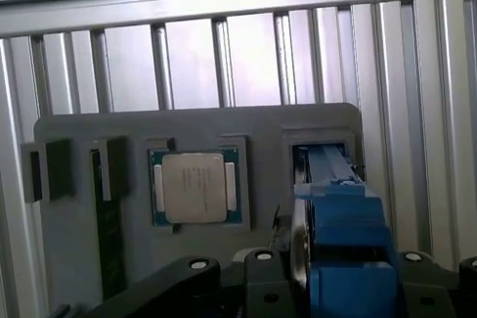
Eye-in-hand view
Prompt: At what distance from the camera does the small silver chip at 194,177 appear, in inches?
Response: around 9.0 inches

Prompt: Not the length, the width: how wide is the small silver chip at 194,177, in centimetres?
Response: around 3.6 centimetres

